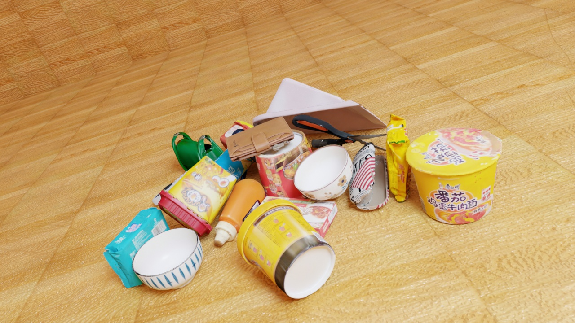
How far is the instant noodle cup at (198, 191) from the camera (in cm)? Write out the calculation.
Edges: (218, 164), (178, 222)
Actual size ≈ 13.4 cm
Size in pixels = √((218 - 178)² + (222 - 164)²) = 70 px
Focal length ≈ 410 px
Distance from the camera = focal length · actual size / size in pixels = 410 · 13.4 / 70 = 78.5 cm
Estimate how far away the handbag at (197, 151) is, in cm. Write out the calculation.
Edges: (178, 161), (218, 146)
Actual size ≈ 10.6 cm
Size in pixels = √((218 - 178)² + (161 - 146)²) = 43 px
Distance from the camera = focal length · actual size / size in pixels = 410 · 10.6 / 43 = 101.1 cm
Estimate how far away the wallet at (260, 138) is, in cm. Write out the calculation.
Edges: (228, 152), (290, 128)
Actual size ≈ 13.3 cm
Size in pixels = √((290 - 228)² + (152 - 128)²) = 66 px
Distance from the camera = focal length · actual size / size in pixels = 410 · 13.3 / 66 = 82.6 cm
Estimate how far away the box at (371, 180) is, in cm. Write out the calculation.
Edges: (369, 142), (373, 209)
Actual size ≈ 12.7 cm
Size in pixels = √((373 - 369)² + (209 - 142)²) = 67 px
Distance from the camera = focal length · actual size / size in pixels = 410 · 12.7 / 67 = 77.7 cm
